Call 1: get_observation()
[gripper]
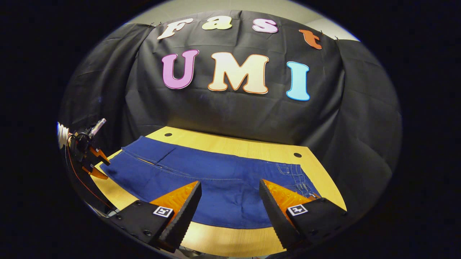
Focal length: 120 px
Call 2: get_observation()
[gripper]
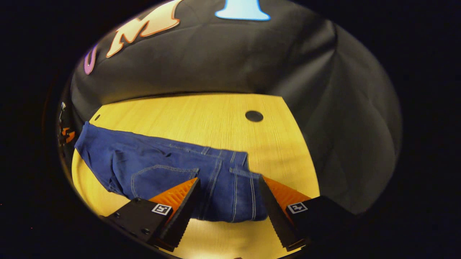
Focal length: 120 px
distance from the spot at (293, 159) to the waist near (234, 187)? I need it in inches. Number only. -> 6.6
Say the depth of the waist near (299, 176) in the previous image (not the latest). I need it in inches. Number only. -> 15.5
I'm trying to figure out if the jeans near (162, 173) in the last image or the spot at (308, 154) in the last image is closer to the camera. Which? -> jeans near (162, 173) in the last image
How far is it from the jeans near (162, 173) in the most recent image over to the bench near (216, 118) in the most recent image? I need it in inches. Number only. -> 8.7
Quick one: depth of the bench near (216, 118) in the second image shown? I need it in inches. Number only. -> 13.1
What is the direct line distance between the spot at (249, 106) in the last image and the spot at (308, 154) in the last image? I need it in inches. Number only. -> 10.3
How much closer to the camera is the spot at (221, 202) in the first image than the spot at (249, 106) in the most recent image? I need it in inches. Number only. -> 4.5
